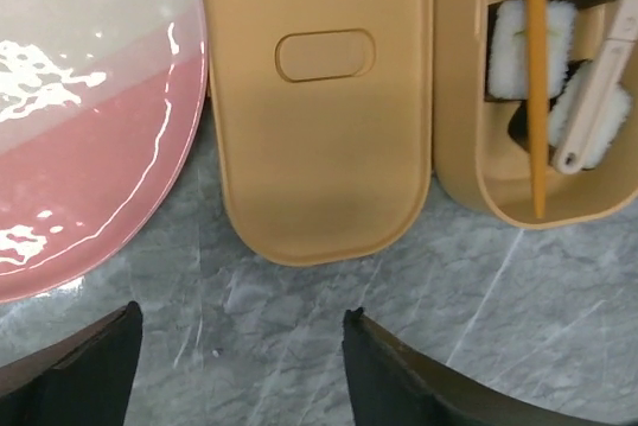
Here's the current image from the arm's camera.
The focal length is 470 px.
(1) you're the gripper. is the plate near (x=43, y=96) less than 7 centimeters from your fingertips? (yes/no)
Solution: no
